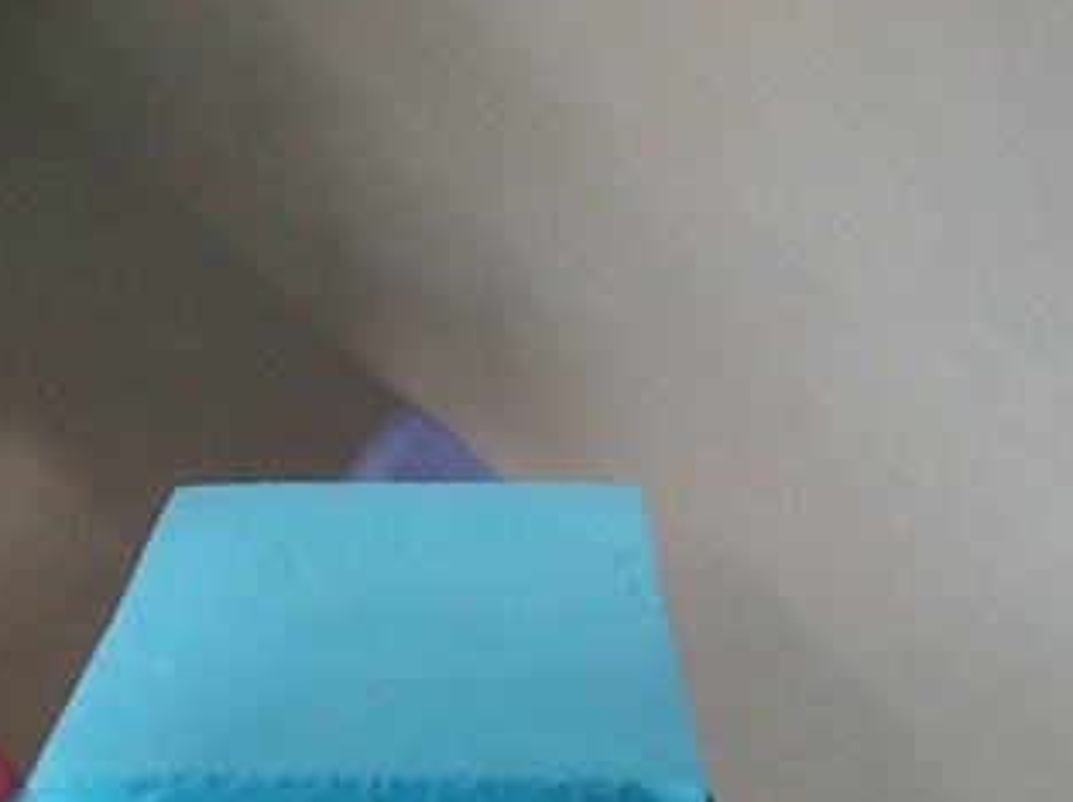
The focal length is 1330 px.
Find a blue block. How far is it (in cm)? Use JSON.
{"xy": [365, 796], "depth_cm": 11.1}
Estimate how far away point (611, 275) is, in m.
0.256
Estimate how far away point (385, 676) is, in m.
0.125
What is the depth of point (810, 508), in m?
0.258
